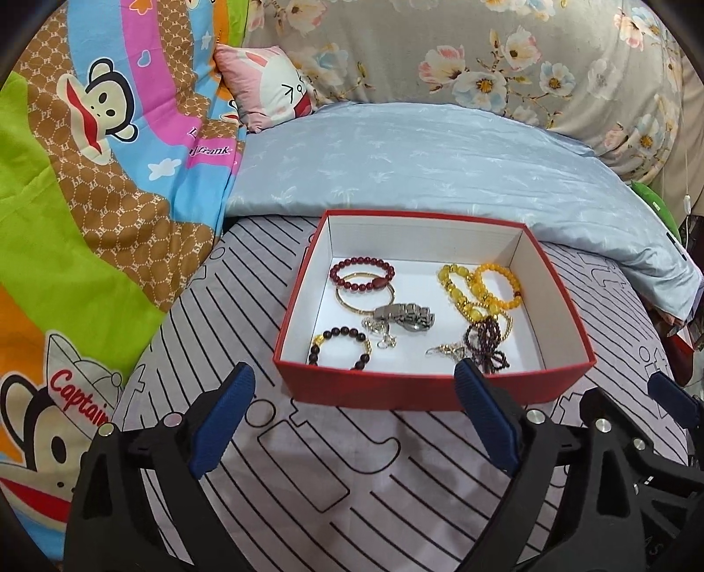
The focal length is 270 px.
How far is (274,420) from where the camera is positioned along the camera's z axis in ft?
0.607

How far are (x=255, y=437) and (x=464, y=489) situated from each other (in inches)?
6.33

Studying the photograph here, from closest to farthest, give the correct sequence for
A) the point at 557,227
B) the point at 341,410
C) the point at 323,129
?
the point at 341,410
the point at 557,227
the point at 323,129

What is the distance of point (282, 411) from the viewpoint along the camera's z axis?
0.627 ft

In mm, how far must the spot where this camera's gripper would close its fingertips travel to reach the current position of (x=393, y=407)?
84

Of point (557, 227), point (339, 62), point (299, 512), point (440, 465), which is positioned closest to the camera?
point (299, 512)

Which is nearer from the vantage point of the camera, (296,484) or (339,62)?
(296,484)

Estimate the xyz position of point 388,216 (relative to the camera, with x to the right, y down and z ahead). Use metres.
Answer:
(0.038, -0.073, 0.277)

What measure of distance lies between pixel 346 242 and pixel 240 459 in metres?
0.243

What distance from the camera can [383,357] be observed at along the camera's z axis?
0.223m

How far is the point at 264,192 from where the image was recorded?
0.382 metres

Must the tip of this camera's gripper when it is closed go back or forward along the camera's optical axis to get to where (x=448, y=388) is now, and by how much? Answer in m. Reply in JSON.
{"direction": "forward", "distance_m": 0.021}

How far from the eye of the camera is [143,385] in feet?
0.643

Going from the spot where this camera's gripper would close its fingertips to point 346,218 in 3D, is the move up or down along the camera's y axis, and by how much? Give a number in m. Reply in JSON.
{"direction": "up", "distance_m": 0.107}

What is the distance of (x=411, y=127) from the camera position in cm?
66.5

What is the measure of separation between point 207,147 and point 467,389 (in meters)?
0.600

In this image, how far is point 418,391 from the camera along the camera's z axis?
15.7 centimetres

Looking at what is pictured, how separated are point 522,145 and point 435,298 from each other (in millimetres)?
723

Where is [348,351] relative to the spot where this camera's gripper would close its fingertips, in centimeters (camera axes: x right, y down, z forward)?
(-0.3, 2.1, 9.8)

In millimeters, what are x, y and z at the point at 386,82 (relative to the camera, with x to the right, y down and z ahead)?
(130, -779, 818)

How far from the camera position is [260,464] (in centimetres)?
15.9

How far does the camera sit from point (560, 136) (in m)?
0.745

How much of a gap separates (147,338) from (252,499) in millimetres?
217

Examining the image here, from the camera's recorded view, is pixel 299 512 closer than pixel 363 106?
Yes

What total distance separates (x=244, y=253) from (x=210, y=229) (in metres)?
0.084

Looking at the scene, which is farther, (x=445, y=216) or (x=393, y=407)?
(x=445, y=216)

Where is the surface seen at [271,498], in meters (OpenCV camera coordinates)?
(-0.057, 0.149, 0.141)
